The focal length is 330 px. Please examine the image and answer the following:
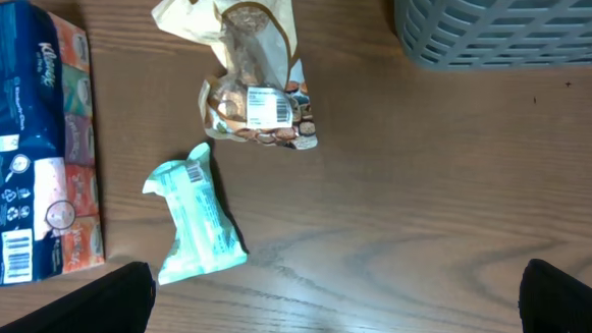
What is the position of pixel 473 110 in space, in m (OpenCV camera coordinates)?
(0.187, -0.059, 0.340)

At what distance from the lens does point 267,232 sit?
35.3 centimetres

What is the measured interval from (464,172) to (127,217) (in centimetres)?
36.5

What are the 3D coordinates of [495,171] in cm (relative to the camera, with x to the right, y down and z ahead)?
(20.7, 0.5, 33.3)

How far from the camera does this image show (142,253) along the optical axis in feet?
1.200

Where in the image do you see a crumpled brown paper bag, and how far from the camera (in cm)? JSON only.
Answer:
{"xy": [252, 78], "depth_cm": 32.6}

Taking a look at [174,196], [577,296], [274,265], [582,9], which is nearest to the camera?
[577,296]

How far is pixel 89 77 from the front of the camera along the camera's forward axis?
1.254 feet

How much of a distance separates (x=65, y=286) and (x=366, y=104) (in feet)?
1.264

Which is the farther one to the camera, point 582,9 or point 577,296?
point 582,9

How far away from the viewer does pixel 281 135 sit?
344mm

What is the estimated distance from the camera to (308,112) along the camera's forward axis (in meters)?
0.356

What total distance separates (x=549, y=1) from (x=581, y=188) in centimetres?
23.7

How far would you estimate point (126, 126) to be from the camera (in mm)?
378

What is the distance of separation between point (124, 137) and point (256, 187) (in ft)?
0.527

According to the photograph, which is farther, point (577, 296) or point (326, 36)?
point (326, 36)

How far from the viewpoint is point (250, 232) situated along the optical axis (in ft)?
1.164

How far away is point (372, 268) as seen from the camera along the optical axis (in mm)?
339

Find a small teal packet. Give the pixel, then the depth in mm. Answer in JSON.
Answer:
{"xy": [198, 218], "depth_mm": 321}

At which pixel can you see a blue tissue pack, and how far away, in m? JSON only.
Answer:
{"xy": [38, 146], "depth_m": 0.314}
